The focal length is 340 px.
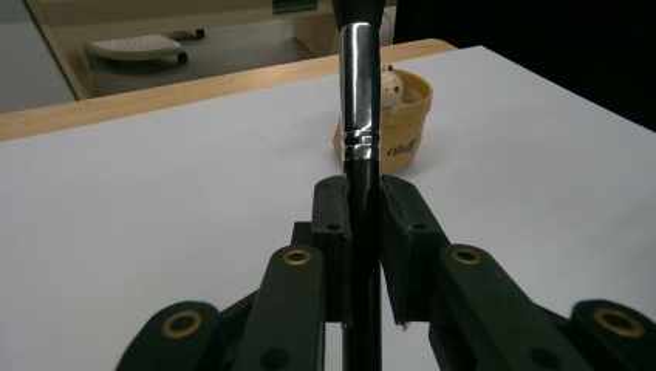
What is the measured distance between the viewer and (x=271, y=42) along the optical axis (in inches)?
79.81

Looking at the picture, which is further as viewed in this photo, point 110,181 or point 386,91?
point 110,181

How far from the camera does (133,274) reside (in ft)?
0.77

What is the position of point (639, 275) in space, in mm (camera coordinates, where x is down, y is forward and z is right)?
(71, 262, 244)

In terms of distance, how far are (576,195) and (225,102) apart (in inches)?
15.34

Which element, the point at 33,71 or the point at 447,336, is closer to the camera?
the point at 447,336

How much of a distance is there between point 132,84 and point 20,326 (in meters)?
1.67

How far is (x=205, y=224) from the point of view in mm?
270

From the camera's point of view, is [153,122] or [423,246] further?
[153,122]

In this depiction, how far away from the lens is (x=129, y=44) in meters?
1.63

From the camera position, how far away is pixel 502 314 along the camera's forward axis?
5.3 cm

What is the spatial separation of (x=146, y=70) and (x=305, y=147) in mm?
1703

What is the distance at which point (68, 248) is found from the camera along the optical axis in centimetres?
24.7

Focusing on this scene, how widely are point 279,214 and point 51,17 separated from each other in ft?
4.27

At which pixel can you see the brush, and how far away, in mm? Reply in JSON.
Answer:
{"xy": [358, 93], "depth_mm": 91}

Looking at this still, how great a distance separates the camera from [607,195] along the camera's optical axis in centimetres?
32.6

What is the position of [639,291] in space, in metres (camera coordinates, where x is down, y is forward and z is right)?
(0.080, 0.251, 0.234)

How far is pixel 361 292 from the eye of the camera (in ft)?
0.29

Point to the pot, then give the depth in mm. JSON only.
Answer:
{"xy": [403, 116], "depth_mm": 279}
